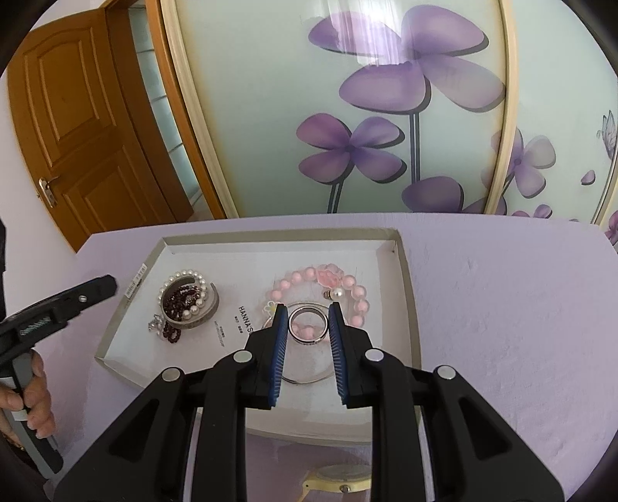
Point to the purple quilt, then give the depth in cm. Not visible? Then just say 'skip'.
skip
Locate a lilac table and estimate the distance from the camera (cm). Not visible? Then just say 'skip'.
(502,309), 16 cm
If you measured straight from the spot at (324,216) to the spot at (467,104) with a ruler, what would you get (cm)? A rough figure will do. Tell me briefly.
Roughly 49 cm in a straight line.
